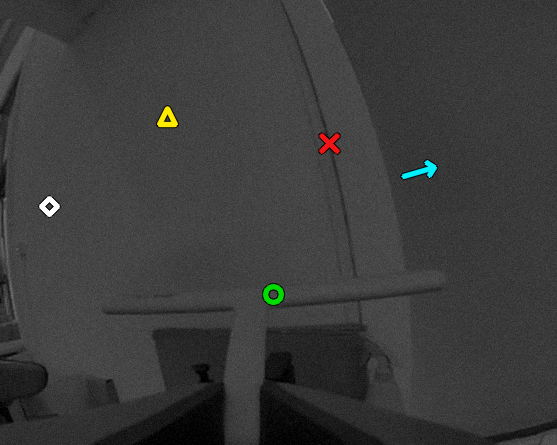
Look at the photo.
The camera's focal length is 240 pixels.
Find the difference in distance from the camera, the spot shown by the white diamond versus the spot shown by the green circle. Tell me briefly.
839 mm, approximately.
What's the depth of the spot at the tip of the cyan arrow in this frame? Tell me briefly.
Estimated at 542 mm.
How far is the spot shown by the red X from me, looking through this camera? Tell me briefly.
Maybe 516 mm.
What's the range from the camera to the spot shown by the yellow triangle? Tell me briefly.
Roughly 696 mm.
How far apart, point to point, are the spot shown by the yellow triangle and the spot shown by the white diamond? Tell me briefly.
That's roughly 929 mm.
